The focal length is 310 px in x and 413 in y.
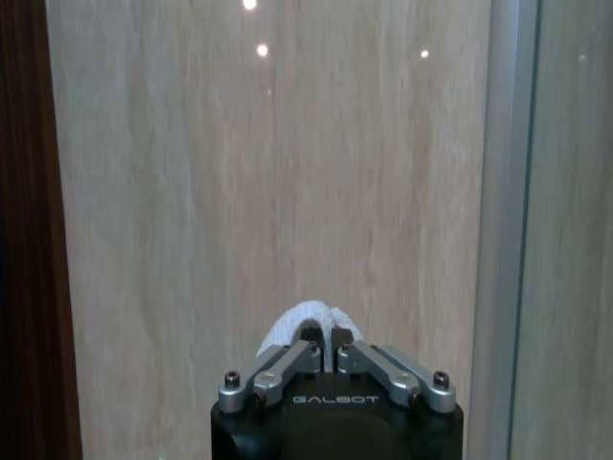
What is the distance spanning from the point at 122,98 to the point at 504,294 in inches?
14.97

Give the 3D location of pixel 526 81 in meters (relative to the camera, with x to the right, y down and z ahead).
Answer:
(0.195, -0.103, 0.278)

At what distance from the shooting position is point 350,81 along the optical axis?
0.299 metres

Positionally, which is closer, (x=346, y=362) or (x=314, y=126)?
(x=346, y=362)

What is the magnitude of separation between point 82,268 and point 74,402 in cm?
10.0

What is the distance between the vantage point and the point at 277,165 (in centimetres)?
30.0

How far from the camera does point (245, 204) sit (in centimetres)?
30.1

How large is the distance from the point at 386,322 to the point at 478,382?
0.334ft

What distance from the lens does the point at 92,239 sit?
0.292 metres

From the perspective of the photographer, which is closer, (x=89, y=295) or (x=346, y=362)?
(x=346, y=362)

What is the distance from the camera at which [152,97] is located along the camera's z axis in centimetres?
28.6

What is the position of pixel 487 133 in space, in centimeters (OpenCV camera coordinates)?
(17.3, -7.4, 30.3)

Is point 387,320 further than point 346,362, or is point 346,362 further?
point 387,320

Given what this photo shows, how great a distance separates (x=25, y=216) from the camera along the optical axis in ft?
0.870

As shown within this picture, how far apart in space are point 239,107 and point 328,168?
9.3 centimetres

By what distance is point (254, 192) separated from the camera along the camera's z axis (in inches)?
11.85

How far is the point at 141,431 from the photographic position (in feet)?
1.022

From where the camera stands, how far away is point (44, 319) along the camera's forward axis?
28.0 cm

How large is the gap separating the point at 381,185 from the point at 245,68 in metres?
0.154

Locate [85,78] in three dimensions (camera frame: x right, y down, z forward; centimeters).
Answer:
(-20.2, -10.7, 28.0)

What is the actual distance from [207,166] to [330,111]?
0.124 metres
